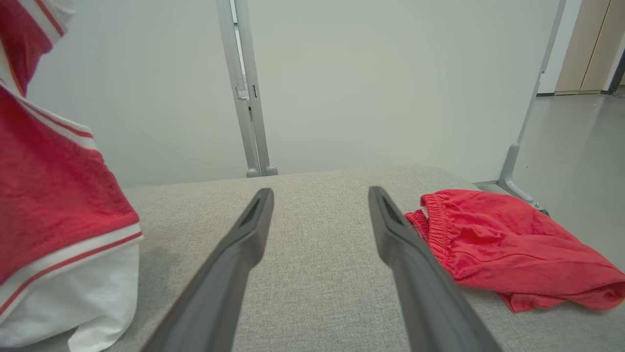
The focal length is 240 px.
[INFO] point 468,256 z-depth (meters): 0.23
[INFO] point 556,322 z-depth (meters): 0.20
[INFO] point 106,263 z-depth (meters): 0.20
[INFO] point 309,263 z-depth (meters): 0.26
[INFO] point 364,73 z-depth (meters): 0.64
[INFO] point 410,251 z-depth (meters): 0.08
